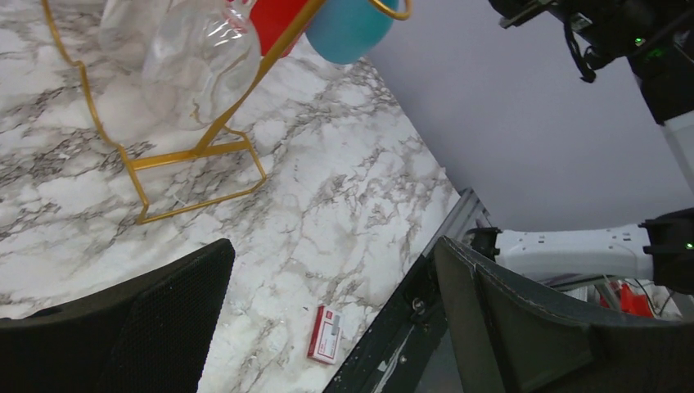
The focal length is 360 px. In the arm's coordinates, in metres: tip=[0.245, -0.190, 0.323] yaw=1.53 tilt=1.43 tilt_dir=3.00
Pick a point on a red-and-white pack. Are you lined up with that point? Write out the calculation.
Red-and-white pack: at (324, 347)
Going straight down, the gripper lands at: (156, 339)
Error right in the picture ≈ 0.200 m
Error up in the picture ≈ 0.007 m, ignoring height (the point only appears below the landing spot because of the viewpoint)
Picture right, in the arm's axes = (cos(yaw), sin(yaw)) = (cos(1.53), sin(1.53)) = (0.041, 0.999)
Picture up, in the arm's axes = (-sin(yaw), cos(yaw)) = (-0.999, 0.041)
Move = error right × picture right + error up × picture up = 0.200 × (0.041, 0.999) + 0.007 × (-0.999, 0.041) = (0.001, 0.200) m
Goal = tip + move = (0.245, -0.190) + (0.001, 0.200) = (0.246, 0.010) m
Length of the move = √(0.001² + 0.200²) = 0.200 m
Lined up (within 0.02 m)? 0.200 ≥ 0.02, so no
